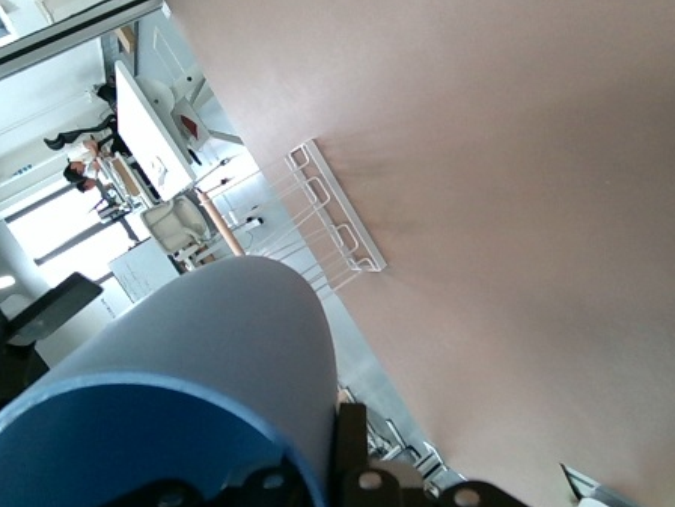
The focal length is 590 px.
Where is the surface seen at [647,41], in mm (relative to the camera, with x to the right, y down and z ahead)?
(183, -125, 326)

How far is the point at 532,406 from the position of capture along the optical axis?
0.767 m

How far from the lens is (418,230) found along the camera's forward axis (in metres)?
0.757

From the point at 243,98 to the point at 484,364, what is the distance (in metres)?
0.634

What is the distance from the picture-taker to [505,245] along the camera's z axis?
595 millimetres

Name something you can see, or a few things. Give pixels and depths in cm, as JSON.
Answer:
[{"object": "cup", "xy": [177, 374], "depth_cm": 11.4}]

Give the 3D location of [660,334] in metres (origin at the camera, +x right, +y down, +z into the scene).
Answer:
(0.266, 0.067, 0.465)

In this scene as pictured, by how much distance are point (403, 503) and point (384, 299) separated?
3.053 feet

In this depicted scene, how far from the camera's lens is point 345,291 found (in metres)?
1.244

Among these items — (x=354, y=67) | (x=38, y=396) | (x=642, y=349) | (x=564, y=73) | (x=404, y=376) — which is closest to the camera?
(x=38, y=396)

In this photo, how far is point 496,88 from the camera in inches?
18.28

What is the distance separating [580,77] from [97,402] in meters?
0.355

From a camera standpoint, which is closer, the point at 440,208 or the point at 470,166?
the point at 470,166

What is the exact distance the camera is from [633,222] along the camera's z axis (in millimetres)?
419

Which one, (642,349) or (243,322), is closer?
(243,322)

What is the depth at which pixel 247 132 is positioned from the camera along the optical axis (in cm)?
118.2

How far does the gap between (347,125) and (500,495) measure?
0.680 metres

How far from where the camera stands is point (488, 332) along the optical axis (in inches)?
29.59
